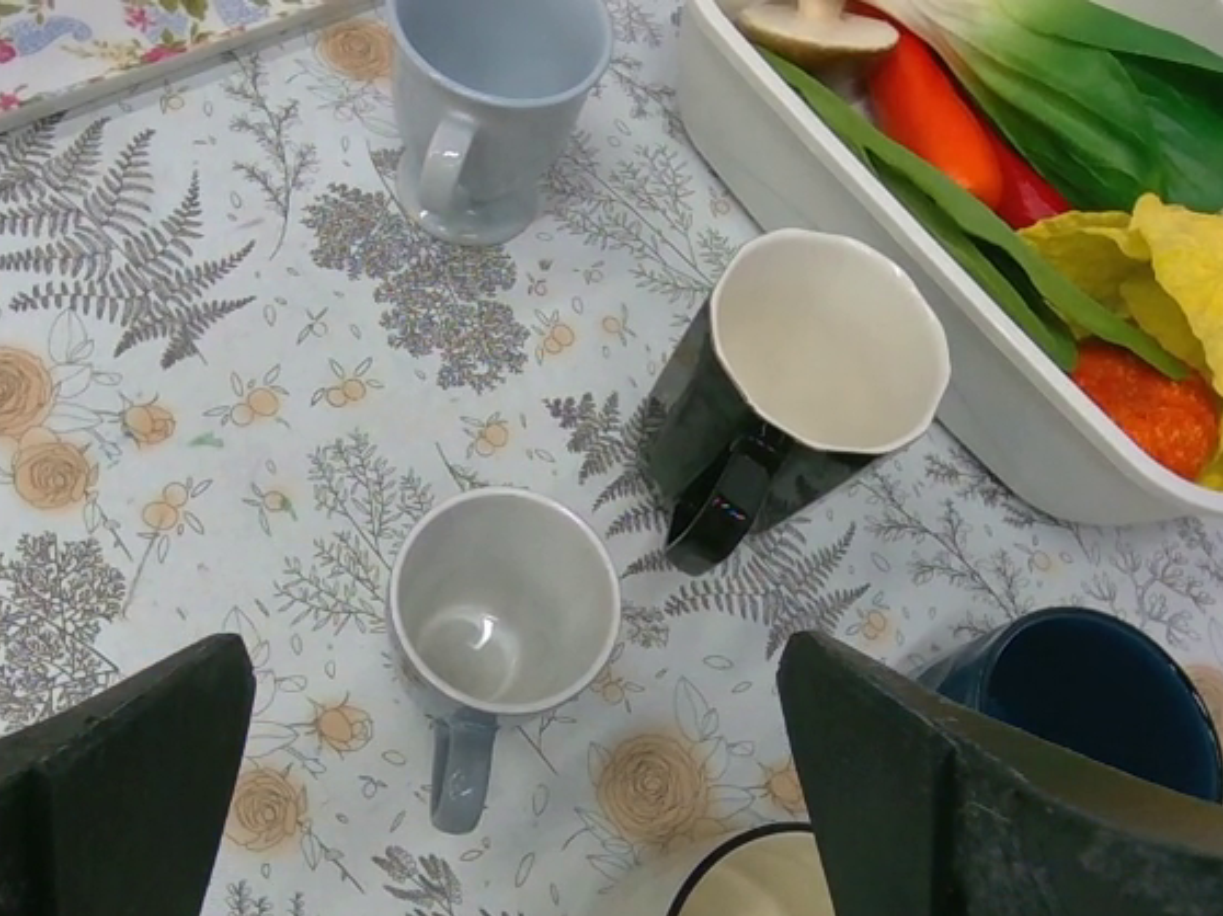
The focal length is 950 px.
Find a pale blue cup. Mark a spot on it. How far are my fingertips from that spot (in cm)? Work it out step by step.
Where the fingertips would meet: pixel (514, 653), depth ≈ 14.9 cm
Pale blue cup: pixel (500, 60), depth ≈ 39.3 cm
Ahead = object depth - fingertip depth = 39.3 - 14.9 = 24.4 cm
Right of the fingertips ≈ -0.7 cm
Down from the fingertips ≈ -21.7 cm
Straight-line distance = √(ahead² + right² + down²) = √(24.4² + (-0.7)² + (-21.7)²) = 32.7 cm
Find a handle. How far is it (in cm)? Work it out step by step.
Pixel: (461, 735)
Opposite edges: (459, 834), (466, 720)
Size in the image = √((466 - 459)² + (834 - 720)²) = 114 px
True size ≈ 3.4 cm
Distance = focal length · true size / size in the image = 950 · 3.4 / 114 = 28.3 cm
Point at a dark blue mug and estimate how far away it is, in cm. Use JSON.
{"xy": [1061, 673], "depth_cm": 34.2}
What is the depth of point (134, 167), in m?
0.406
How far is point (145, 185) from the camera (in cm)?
40.4
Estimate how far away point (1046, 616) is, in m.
0.317
